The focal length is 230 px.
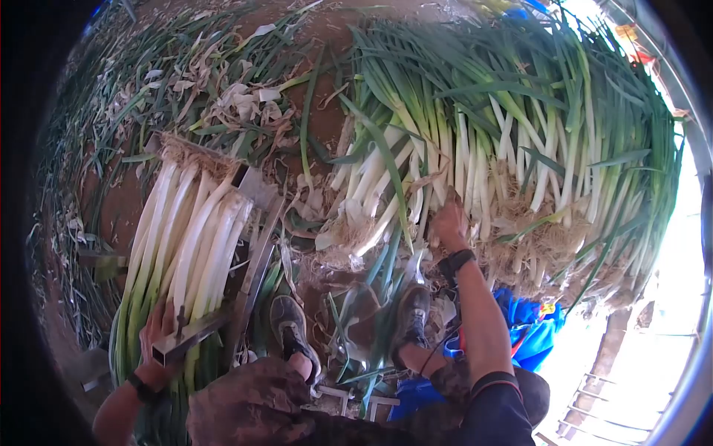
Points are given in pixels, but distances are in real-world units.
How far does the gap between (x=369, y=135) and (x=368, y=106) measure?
0.374 ft

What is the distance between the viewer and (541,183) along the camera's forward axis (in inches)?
17.70

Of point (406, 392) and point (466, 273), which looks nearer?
point (466, 273)

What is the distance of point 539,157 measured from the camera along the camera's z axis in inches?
16.76

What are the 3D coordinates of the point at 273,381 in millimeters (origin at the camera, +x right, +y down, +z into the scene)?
(-159, 248, 278)

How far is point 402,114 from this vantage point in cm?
58.6

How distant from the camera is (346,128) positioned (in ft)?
2.29

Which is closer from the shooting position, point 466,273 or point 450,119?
point 466,273

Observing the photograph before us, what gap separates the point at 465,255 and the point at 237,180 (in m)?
0.42

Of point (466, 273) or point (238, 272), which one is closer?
point (466, 273)

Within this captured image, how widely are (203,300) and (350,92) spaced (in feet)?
2.52

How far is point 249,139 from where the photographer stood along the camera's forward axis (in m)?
0.61

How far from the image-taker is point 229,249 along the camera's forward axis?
15.17 inches

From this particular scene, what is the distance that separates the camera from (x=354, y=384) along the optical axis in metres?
0.60

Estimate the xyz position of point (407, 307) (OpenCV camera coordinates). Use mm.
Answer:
(105, 239, 646)

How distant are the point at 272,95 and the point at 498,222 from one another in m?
0.79

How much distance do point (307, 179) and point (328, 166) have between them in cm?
8.1

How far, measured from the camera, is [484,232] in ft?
1.88

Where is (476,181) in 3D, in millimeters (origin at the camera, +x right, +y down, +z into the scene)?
(293, -128, 588)

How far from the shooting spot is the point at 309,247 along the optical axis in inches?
25.43

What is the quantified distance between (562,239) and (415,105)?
0.55 metres
